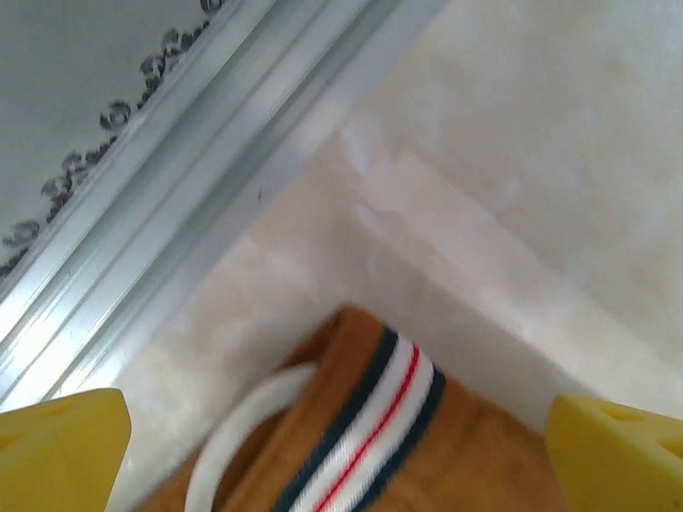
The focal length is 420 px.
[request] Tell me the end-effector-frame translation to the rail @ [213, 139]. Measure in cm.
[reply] left by 3.8; up by 4.9; forward by 6.2
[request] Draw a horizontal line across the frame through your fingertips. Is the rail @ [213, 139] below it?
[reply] no
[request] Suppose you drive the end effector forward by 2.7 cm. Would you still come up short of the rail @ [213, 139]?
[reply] yes
